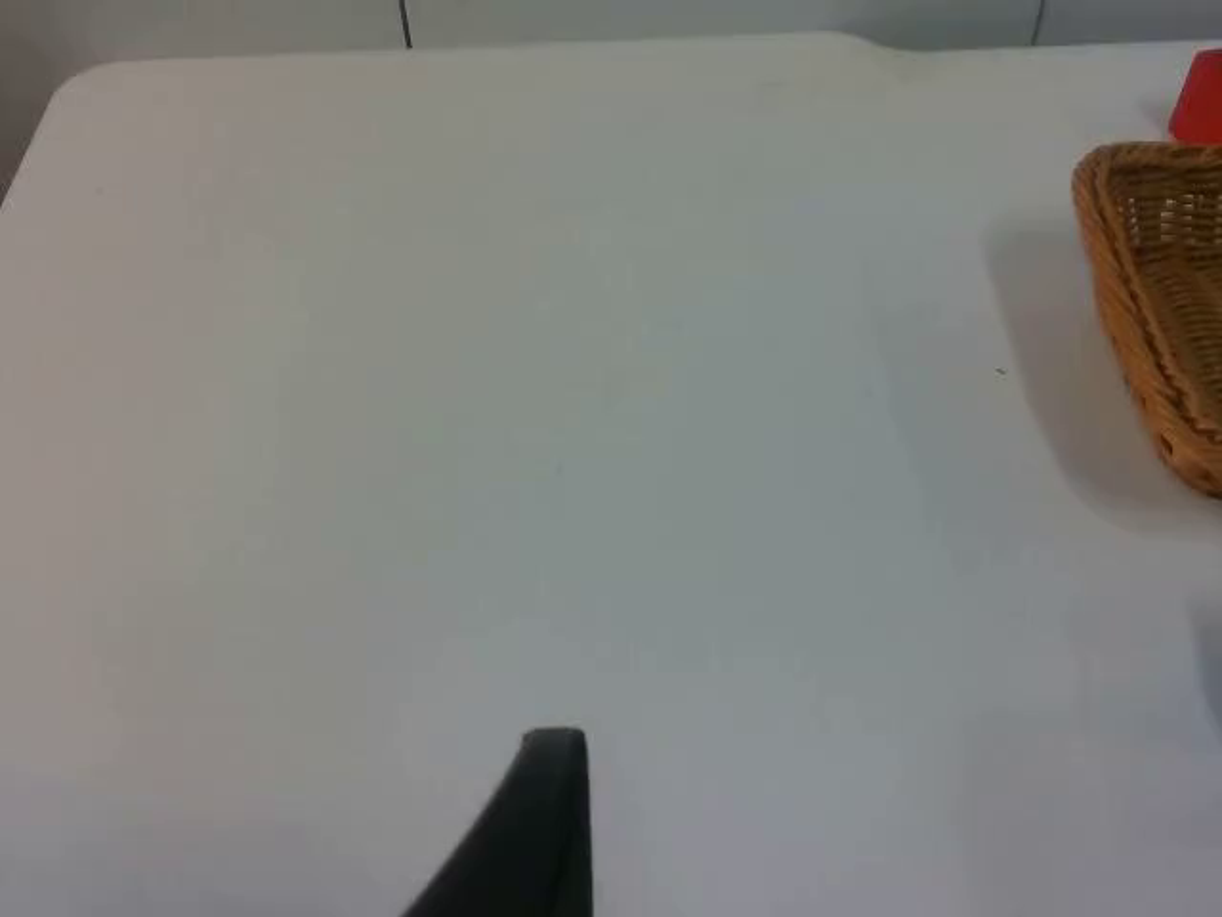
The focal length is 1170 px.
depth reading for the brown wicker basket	55.5 centimetres
